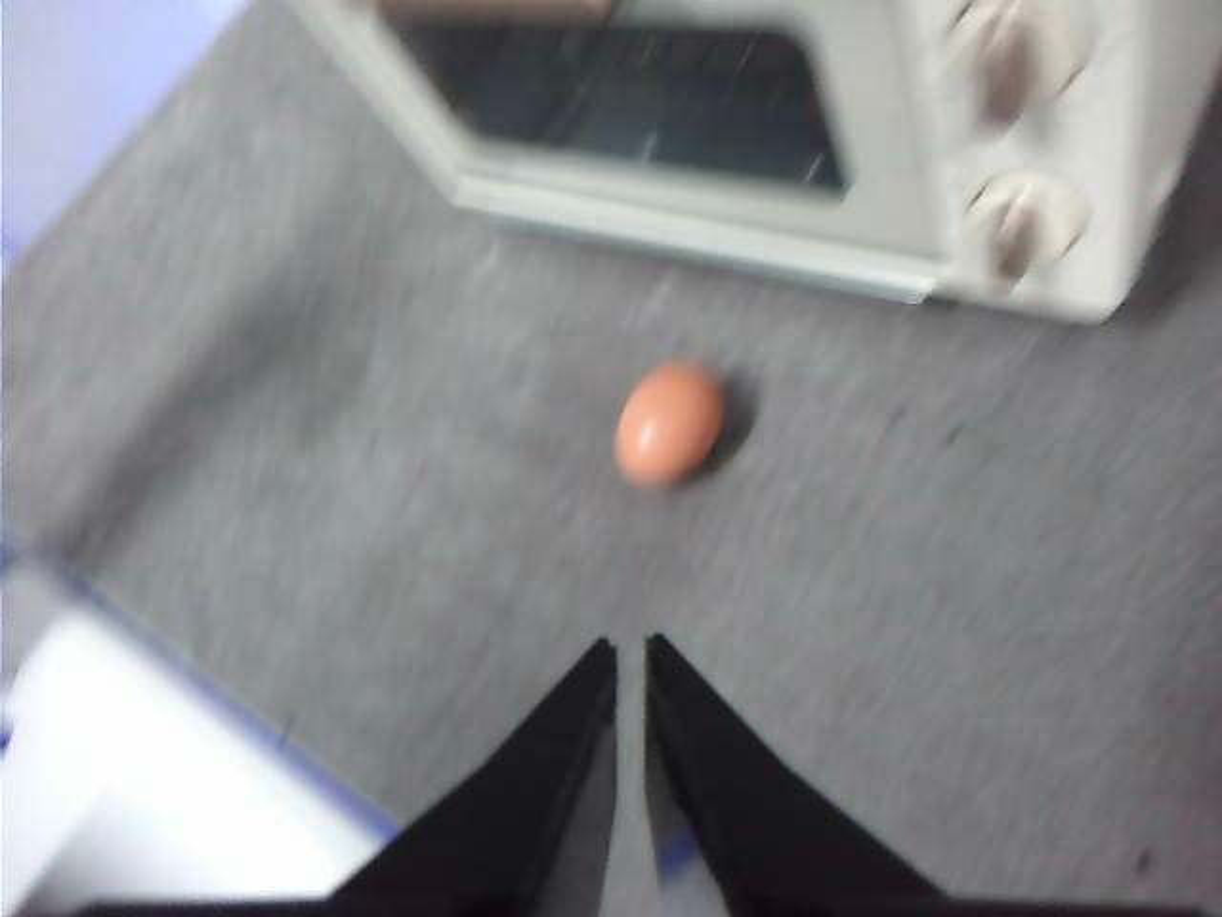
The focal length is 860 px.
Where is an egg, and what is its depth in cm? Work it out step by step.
Location: (673, 419)
Opposite edges: (640, 484), (700, 365)
Size in the image = √((700 - 640)² + (484 - 365)²) = 133 px
Physical size ≈ 6.1 cm
Depth = focal length × physical size / size in the image = 860 × 6.1 / 133 = 39.4 cm
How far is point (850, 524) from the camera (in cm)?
35.5
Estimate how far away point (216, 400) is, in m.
0.55
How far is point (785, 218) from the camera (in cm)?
38.1
